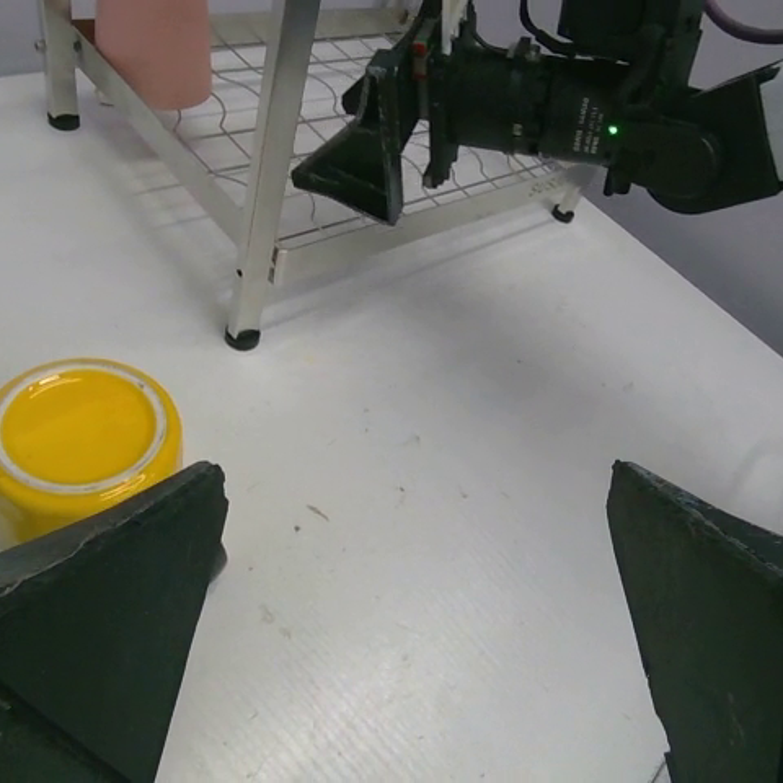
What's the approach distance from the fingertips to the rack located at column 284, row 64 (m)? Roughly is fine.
0.23 m
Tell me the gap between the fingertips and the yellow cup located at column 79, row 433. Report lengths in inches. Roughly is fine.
8 in
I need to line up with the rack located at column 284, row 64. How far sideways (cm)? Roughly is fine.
7 cm to the left
